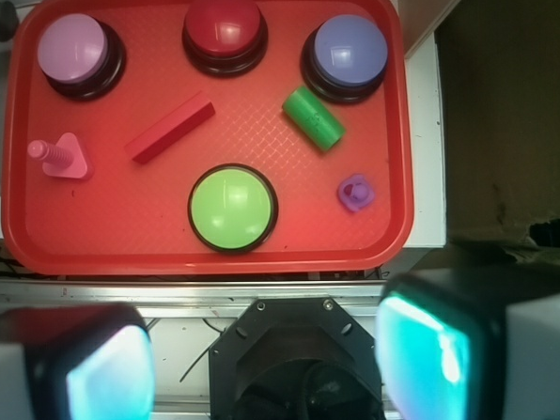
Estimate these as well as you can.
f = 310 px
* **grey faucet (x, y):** Grey faucet not visible.
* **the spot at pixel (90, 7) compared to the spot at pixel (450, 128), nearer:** The spot at pixel (90, 7).
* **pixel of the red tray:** (38, 249)
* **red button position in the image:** (225, 30)
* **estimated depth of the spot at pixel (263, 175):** 29.8 cm.
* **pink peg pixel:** (60, 156)
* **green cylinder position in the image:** (313, 119)
